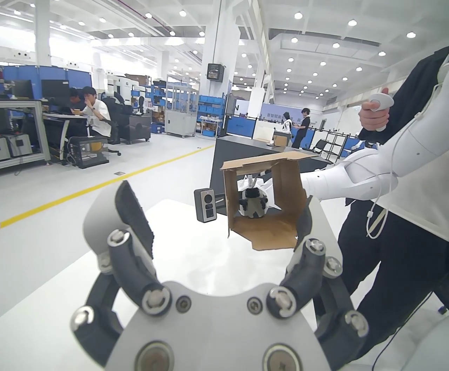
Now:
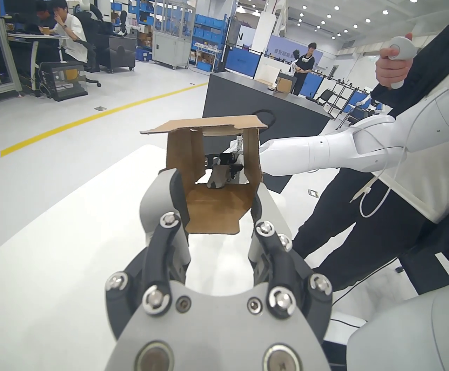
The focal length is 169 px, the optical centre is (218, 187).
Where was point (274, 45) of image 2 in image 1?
[266, 111]
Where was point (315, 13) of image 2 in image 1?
[297, 81]
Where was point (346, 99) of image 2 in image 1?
[340, 146]
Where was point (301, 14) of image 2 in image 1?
[286, 84]
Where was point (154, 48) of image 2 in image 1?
[166, 123]
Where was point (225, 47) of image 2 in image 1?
[225, 117]
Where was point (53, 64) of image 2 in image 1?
[81, 138]
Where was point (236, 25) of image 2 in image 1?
[232, 100]
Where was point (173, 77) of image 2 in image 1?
[182, 143]
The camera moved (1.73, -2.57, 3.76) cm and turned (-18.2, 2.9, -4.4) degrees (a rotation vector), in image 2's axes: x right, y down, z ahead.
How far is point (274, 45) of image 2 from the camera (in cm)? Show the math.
Match in image 1: (266, 111)
Lens distortion: too large to triangulate
Estimated depth ≈ 551.6 cm
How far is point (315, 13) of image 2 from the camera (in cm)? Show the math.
Match in image 1: (297, 81)
Lens distortion: too large to triangulate
Estimated depth ≈ 495.2 cm
